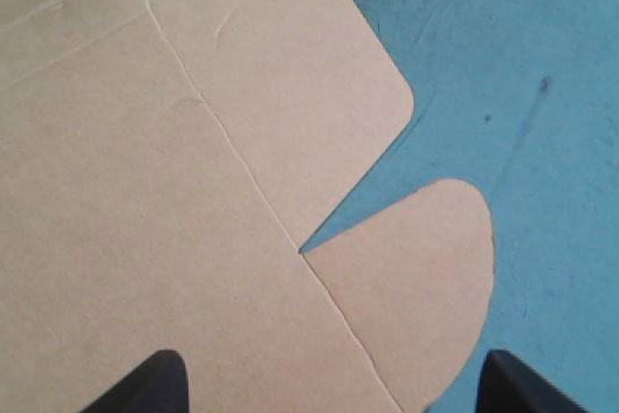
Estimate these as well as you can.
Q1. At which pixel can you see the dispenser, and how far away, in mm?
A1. I can't tell, because I don't see any dispenser.

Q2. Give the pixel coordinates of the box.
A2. (126,197)

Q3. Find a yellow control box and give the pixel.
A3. I can't see the yellow control box here.

